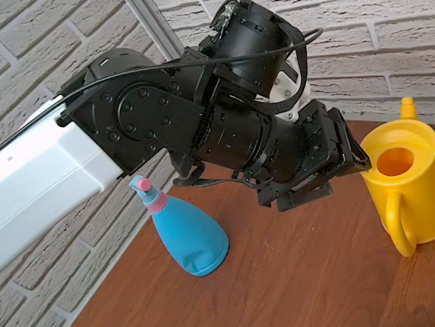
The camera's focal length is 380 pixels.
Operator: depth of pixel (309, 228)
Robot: ~565mm
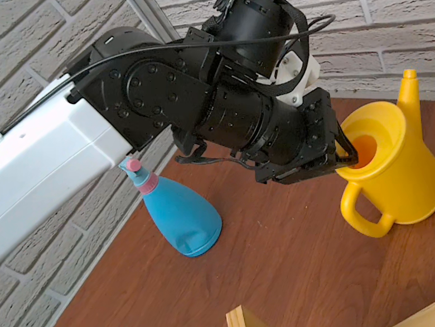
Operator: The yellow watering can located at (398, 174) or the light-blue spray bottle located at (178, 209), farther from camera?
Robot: the light-blue spray bottle
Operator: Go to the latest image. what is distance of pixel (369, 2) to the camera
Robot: ~527mm
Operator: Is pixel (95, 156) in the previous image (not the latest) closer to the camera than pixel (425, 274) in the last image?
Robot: yep
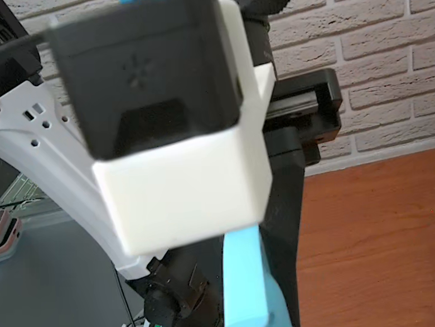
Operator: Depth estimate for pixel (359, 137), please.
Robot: ~675mm
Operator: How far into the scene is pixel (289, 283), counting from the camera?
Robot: ~148mm
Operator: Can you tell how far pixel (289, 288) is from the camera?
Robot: ~148mm
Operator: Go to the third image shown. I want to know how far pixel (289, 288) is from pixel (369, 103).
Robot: ~563mm
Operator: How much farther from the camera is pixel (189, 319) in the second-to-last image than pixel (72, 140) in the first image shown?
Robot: 304mm
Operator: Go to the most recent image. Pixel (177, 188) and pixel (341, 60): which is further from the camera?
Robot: pixel (341, 60)
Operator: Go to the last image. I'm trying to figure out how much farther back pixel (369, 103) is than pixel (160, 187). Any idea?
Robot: ~558mm
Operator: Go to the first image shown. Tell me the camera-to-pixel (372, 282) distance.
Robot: ~455mm
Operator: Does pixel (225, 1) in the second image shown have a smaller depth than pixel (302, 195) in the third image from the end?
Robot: yep
